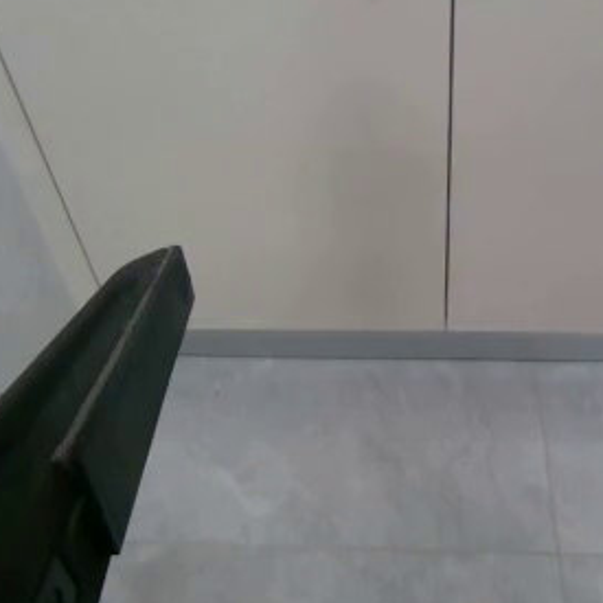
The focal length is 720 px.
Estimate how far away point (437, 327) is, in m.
0.894
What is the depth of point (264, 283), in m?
0.848
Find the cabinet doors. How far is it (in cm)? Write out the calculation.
Pixel: (253, 93)
Edge pixels: (29, 111), (446, 111)
Size in pixels = 446 - 29 = 417 px
Actual size ≈ 40.0 cm
Depth = focal length × actual size / size in pixels = 720 × 40.0 / 417 = 69.1 cm
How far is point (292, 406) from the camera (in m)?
0.984
